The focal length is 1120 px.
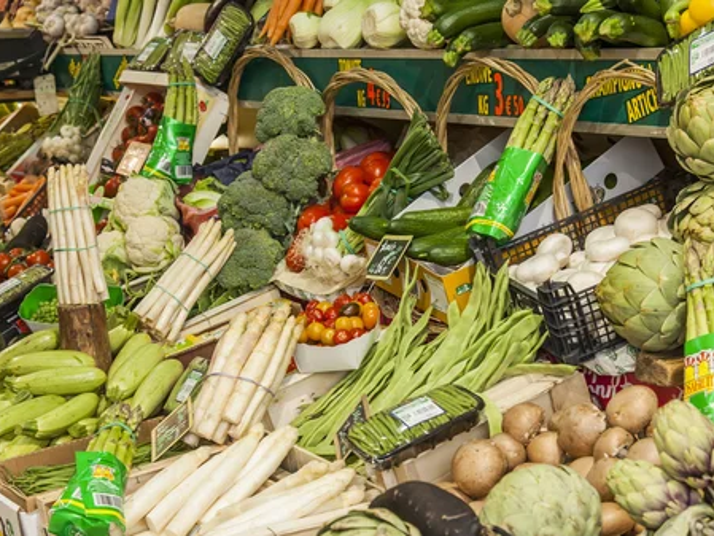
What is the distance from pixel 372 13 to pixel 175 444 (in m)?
2.10

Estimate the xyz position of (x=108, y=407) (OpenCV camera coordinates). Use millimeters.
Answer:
(-815, 460, 3697)

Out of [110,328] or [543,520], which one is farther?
[110,328]

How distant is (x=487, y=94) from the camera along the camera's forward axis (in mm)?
4178

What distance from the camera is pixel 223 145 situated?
633 centimetres

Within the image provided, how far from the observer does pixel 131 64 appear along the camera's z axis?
6383 mm

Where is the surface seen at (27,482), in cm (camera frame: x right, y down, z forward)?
(-97, 63, 331)

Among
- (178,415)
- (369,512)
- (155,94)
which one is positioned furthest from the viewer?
(155,94)

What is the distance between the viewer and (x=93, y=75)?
7.06 metres

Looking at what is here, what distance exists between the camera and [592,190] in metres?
3.89

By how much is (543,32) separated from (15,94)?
16.3 ft

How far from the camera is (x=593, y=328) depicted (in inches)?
127

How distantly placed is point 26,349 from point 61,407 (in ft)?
1.66

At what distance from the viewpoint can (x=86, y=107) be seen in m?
7.01

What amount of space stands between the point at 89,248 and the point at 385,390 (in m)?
1.13

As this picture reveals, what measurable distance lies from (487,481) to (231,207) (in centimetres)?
232

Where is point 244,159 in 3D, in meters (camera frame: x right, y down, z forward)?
(-0.56, -0.53, 5.55)

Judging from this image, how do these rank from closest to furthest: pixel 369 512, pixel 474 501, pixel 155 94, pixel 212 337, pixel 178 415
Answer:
pixel 369 512 < pixel 474 501 < pixel 178 415 < pixel 212 337 < pixel 155 94

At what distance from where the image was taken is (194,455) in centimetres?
330

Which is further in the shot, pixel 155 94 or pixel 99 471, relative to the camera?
pixel 155 94

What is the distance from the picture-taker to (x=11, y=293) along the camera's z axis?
4.83m

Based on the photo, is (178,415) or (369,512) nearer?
(369,512)

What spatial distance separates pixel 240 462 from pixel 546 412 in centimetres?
89
